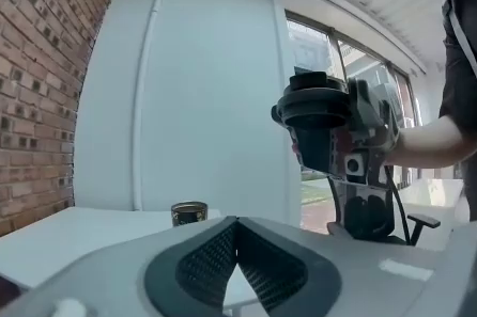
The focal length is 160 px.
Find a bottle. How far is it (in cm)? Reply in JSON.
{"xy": [189, 212], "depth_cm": 31.0}
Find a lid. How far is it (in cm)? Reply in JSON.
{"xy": [316, 100], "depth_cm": 14.4}
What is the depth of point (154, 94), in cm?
83.5
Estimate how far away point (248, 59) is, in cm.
100.0
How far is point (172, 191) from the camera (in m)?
0.808
